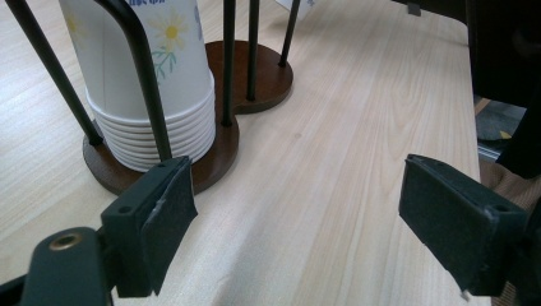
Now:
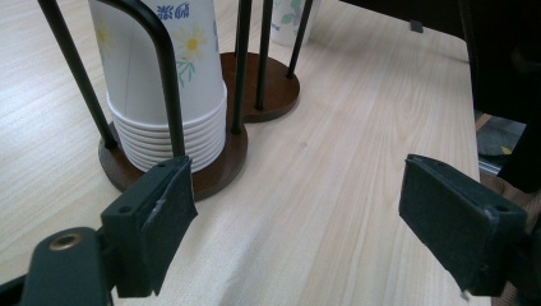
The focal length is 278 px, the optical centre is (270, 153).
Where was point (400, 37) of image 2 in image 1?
[396, 21]
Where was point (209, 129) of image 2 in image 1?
[197, 122]
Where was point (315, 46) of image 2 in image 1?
[309, 33]
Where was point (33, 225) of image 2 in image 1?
[16, 227]
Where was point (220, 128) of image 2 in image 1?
[208, 121]
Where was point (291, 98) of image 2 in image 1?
[284, 88]
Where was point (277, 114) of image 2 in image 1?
[270, 104]
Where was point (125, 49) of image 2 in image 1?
[98, 39]
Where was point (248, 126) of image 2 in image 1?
[239, 118]
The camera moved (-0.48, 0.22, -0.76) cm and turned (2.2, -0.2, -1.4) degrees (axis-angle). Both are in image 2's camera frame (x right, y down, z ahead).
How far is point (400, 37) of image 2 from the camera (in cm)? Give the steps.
In image 1: (396, 21)
Lens distortion: small
Without the rotation = (396, 21) rotated by (-2.2, 0.2, 1.4) degrees = (398, 37)
Parallax in x = 398 − 400 = -2 px, too small to triangulate
Depth by eye ≈ 43.0 cm
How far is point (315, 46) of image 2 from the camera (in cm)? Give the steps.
In image 1: (309, 33)
Lens distortion: small
Without the rotation = (309, 33) rotated by (-2.2, 0.2, 1.4) degrees = (312, 46)
Parallax in x = 312 − 315 = -3 px, too small to triangulate
Depth by eye ≈ 37.0 cm
